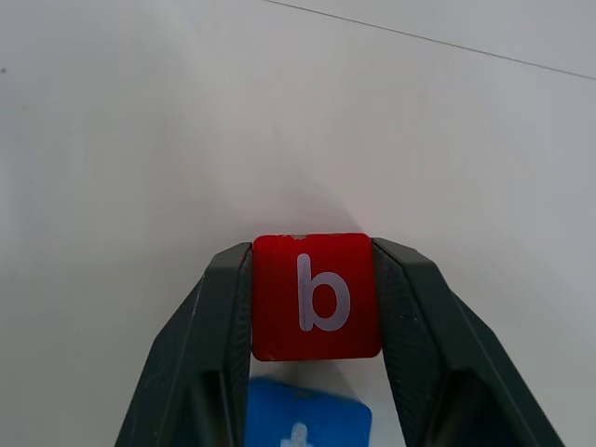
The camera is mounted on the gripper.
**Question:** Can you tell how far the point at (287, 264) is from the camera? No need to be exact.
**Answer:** 9 centimetres

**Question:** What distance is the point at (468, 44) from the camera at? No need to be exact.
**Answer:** 14 centimetres

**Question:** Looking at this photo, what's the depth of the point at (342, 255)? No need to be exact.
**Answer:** 9 centimetres

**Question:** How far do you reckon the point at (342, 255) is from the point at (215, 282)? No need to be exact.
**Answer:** 3 centimetres

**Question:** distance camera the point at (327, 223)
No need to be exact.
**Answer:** 11 centimetres

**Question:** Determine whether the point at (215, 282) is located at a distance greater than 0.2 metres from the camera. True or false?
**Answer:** false

